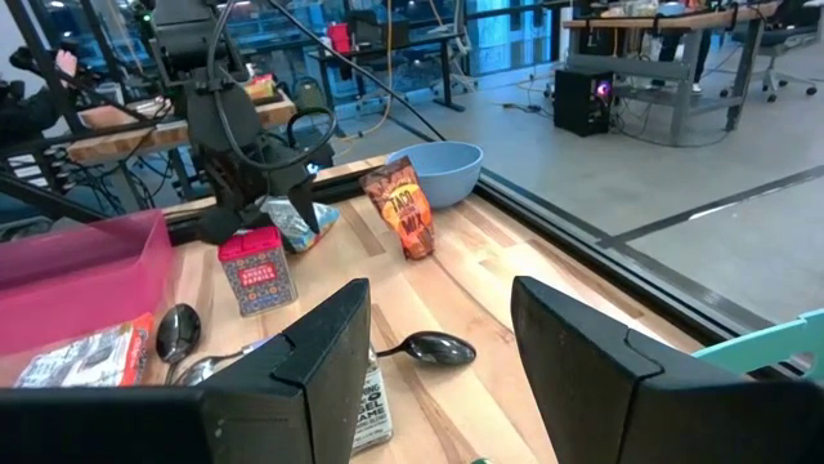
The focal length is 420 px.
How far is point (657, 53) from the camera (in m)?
2.909
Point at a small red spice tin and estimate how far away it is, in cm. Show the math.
Position in the image: (250, 255)
Endpoints: (245, 235), (270, 308)
Apparent size = sqrt((270 - 245)**2 + (308 - 235)**2) = 77 px
Physical size ~ 8.7 cm
Distance from the camera = focal length * physical size / apparent size = 420 * 8.7 / 77 = 47.5 cm
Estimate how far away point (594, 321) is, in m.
0.081
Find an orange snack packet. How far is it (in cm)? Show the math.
Position in the image: (390, 184)
Endpoints: (382, 166), (427, 256)
Apparent size = sqrt((427 - 382)**2 + (256 - 166)**2) = 101 px
Physical size ~ 12.4 cm
Distance from the camera = focal length * physical size / apparent size = 420 * 12.4 / 101 = 51.6 cm
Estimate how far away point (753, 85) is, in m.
3.883
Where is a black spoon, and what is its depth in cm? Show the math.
Position in the image: (178, 330)
Endpoints: (157, 334), (191, 351)
Apparent size = sqrt((191 - 157)**2 + (351 - 334)**2) = 38 px
Physical size ~ 3.9 cm
Distance from the camera = focal length * physical size / apparent size = 420 * 3.9 / 38 = 43.1 cm
